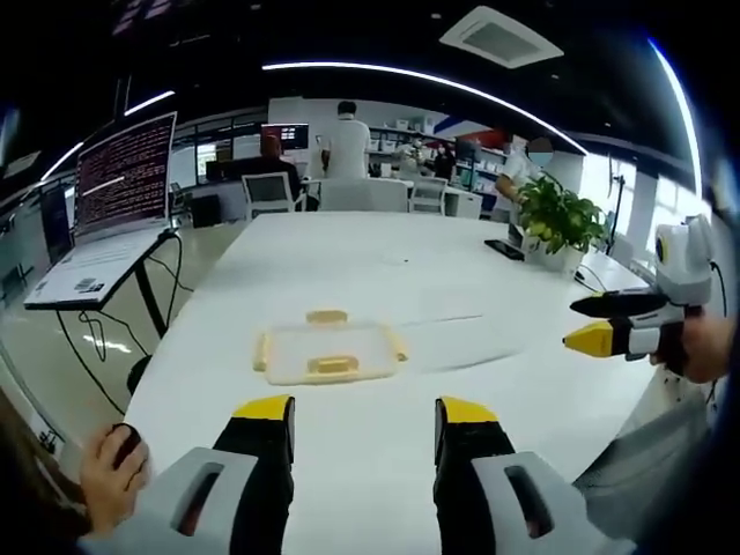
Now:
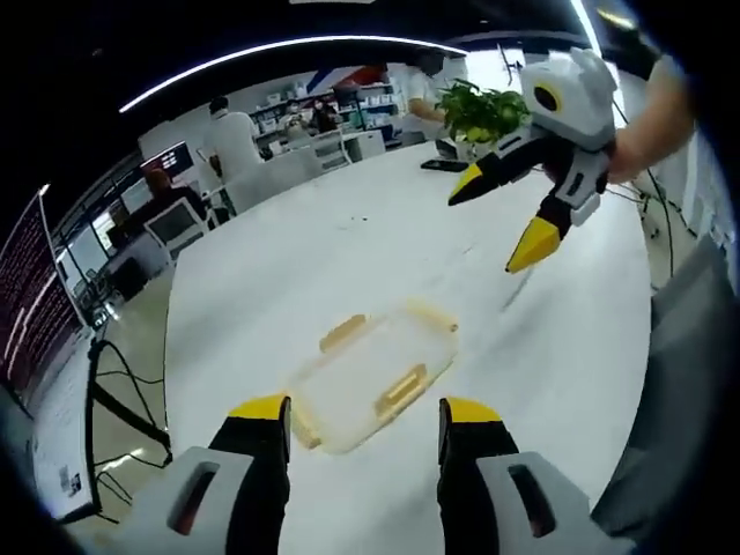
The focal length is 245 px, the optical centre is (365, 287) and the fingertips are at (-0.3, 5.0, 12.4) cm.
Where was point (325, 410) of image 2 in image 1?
[278, 354]
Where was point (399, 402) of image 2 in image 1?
[326, 374]
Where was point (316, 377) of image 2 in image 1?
[288, 334]
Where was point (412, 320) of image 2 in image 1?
[375, 335]
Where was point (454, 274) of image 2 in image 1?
[429, 327]
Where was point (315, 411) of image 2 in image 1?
[273, 350]
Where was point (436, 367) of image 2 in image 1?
[370, 373]
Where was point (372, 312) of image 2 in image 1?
[354, 318]
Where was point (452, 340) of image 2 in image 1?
[395, 365]
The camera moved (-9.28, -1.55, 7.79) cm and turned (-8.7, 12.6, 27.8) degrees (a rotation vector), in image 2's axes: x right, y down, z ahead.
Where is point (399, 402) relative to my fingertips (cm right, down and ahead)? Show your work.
Match in image 1: (326, 374)
Lens distortion: small
With the camera's turn undone = (326, 374) rotated by (8.7, -12.6, -27.8) degrees = (311, 359)
Shift in x = 311 - 399 = -88 px
Pixels from centre = 311 - 365 = -54 px
Depth = (focal length * move right - pixels from centre * move ahead) / shift = (245 * (-9.28) - (-54) * 7.79) / (-88) = (-2273.6 - (-420.66)) / (-88) = -1852.94 / (-88) = 21.1 cm
Right of the camera ~ 3.1 cm
Down from the camera ~ 11.0 cm
Offset = (right, down, depth) - fingertips = (3.1, 11.0, 21.1) - (-0.3, 5.0, 12.4) = (3.4, 6.0, 8.7) cm
Between the fingers? no
